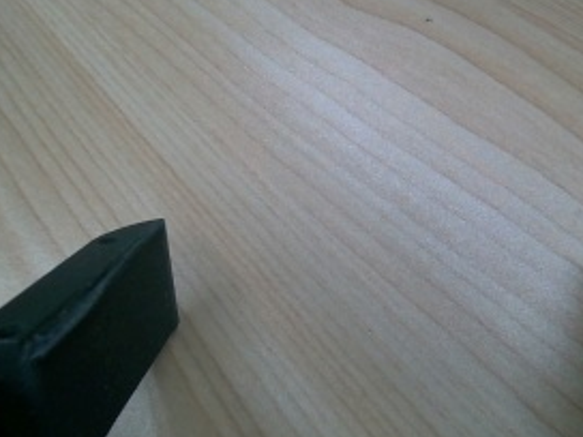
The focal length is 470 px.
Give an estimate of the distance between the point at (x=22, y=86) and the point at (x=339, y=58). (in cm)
8.3 cm
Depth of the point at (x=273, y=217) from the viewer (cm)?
10.5 cm
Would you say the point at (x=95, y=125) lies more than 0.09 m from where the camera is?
yes
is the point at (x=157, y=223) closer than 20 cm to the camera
yes
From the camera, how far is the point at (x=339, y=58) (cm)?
12.1 cm
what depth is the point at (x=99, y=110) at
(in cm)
12.4 cm
